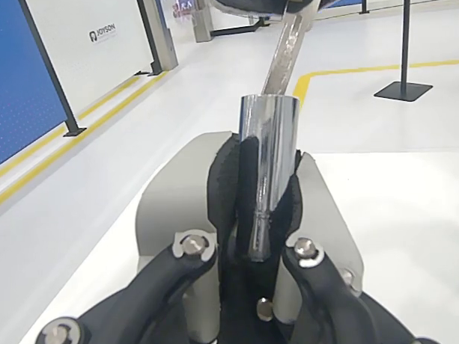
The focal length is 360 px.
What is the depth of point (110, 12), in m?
3.28
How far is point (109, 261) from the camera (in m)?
0.52
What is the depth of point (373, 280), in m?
0.42
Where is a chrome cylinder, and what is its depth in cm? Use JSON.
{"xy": [268, 117], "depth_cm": 10.5}
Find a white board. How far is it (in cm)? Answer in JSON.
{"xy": [88, 21], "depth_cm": 301.8}
